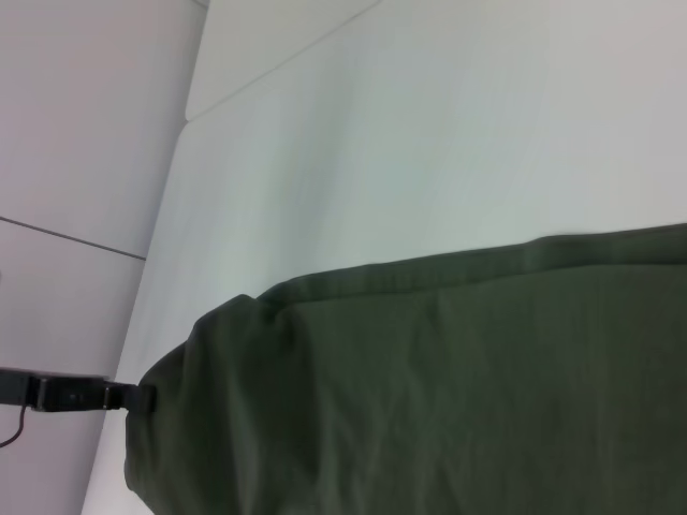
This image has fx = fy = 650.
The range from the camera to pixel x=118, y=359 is 0.915 m.
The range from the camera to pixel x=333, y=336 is 0.456 m.
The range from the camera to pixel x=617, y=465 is 0.272 m.
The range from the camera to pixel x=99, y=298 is 0.909 m.
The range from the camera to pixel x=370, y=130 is 0.507 m.
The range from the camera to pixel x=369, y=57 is 0.540 m.
